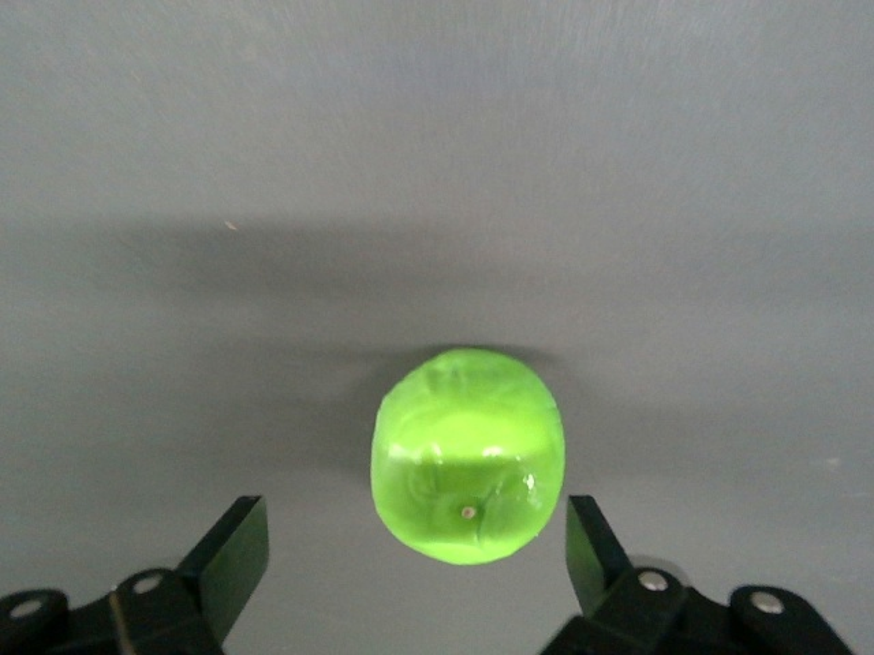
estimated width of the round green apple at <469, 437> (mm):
69
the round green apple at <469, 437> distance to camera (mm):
177
